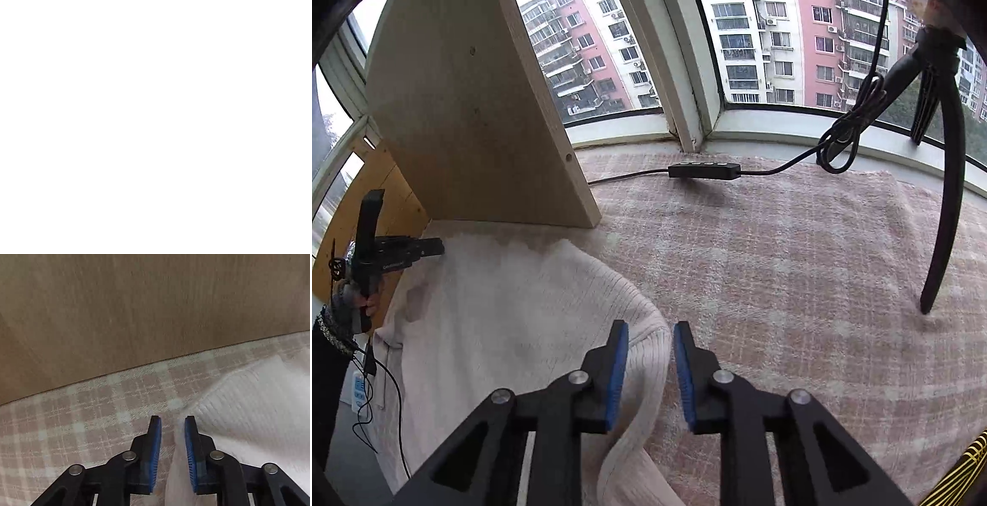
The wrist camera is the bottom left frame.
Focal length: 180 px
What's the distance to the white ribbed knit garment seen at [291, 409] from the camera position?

Its depth is about 12.7 centimetres.

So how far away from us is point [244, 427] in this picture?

12.3 centimetres or so.

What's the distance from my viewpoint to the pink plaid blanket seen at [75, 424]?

Maybe 16.3 centimetres.

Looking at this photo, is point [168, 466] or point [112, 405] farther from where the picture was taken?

Point [112, 405], it's more distant.

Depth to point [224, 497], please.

Approximately 5.3 centimetres.

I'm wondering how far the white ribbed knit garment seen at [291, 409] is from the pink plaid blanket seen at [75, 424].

About 21.1 centimetres, straight-line.

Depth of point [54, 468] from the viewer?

The camera is 14.6 centimetres from point [54, 468].

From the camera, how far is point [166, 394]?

It's about 17.0 centimetres away.

